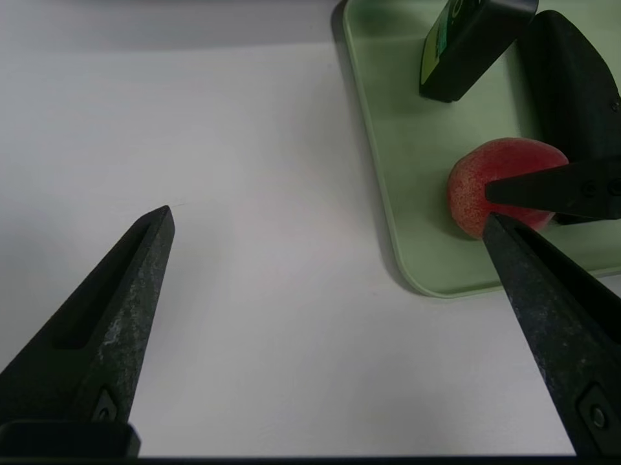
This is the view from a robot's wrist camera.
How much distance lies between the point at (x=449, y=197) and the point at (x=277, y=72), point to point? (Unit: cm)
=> 16.6 cm.
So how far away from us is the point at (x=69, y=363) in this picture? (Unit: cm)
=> 7.0 cm.
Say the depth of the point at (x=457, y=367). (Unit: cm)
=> 29.3 cm.
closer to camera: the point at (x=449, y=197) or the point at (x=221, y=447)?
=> The point at (x=221, y=447).
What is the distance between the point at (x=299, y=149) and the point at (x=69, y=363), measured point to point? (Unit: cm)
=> 26.4 cm.
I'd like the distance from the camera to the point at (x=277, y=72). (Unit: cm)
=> 33.4 cm.
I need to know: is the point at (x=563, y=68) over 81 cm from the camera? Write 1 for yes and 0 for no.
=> 0
